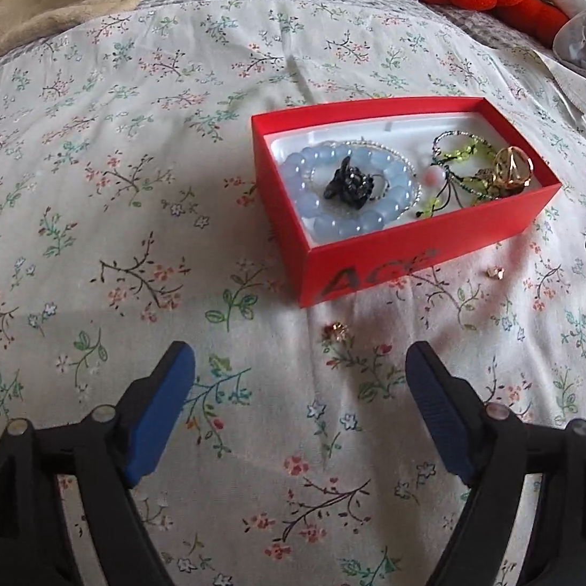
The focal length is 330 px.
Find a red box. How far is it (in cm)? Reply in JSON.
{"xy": [328, 271], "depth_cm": 14.3}
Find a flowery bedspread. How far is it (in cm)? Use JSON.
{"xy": [85, 223], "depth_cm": 18.6}
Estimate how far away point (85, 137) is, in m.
0.230
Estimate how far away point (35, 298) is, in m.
0.152
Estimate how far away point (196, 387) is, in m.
0.147
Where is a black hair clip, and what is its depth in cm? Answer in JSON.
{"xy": [354, 186], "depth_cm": 15.7}
